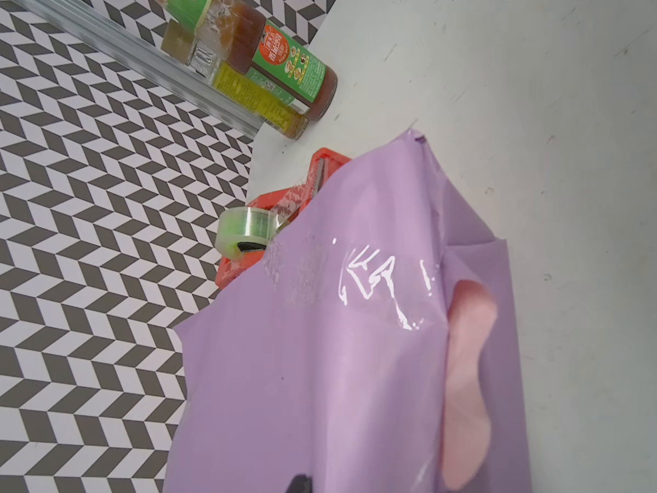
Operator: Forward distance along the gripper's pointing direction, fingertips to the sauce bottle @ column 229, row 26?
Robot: 0.340 metres.
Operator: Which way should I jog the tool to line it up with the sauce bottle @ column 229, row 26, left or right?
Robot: That's left.
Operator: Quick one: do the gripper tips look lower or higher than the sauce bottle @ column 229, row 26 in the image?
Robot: The gripper tips are lower in the image.
